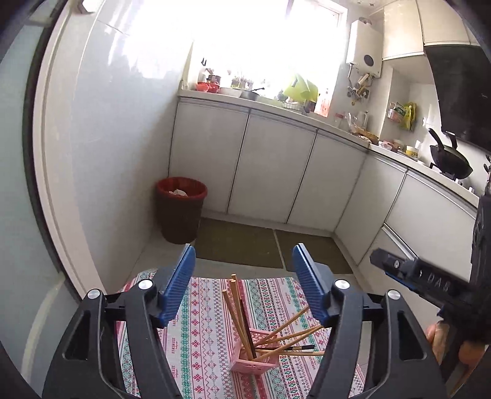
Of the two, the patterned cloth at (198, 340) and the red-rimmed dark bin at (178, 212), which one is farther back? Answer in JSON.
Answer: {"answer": "red-rimmed dark bin"}
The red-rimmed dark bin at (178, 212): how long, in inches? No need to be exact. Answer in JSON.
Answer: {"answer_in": 15}
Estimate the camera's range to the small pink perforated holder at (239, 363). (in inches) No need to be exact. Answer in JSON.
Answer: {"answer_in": 9}
